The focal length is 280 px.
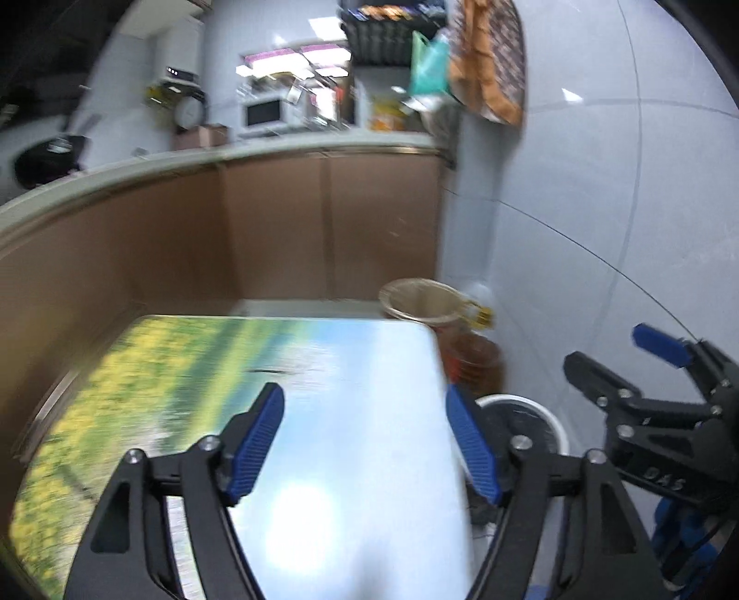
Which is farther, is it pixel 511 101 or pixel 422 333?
pixel 511 101

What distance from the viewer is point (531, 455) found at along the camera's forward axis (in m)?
0.06

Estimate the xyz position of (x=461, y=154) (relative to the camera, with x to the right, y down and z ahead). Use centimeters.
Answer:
(30.3, -49.5, 76.5)

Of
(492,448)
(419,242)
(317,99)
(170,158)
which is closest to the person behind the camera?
(492,448)

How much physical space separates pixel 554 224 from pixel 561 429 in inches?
17.67

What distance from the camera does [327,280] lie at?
1210 millimetres

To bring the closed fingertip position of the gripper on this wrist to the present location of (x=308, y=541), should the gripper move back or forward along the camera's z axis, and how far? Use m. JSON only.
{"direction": "forward", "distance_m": 0.047}

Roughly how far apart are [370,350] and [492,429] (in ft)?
1.05

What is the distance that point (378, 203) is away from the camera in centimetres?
103.0

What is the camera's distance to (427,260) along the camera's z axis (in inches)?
45.18

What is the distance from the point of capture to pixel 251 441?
7.9cm

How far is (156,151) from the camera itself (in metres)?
1.03

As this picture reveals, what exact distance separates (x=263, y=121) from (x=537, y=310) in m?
1.62

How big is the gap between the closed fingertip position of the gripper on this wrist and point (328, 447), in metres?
0.18

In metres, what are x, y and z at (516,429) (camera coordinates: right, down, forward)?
(0.349, 0.275, 0.550)

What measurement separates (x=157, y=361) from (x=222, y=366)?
133 mm

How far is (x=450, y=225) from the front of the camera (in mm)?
959

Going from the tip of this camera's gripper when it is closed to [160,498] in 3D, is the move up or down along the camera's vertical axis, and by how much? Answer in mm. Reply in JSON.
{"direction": "down", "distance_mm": 22}

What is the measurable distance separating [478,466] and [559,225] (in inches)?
24.48

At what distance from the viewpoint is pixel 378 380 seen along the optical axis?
1.141 ft

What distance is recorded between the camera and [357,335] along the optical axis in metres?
0.43

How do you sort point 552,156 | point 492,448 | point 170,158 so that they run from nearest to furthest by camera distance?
point 492,448 < point 552,156 < point 170,158

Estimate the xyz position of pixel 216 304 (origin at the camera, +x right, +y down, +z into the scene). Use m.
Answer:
(-0.608, -0.023, 1.043)

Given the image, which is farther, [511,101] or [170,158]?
[170,158]

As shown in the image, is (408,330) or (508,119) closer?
(408,330)

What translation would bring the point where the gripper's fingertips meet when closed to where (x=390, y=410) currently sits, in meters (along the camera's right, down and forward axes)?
(0.028, 0.079, 0.177)

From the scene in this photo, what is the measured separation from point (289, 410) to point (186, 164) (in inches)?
35.18
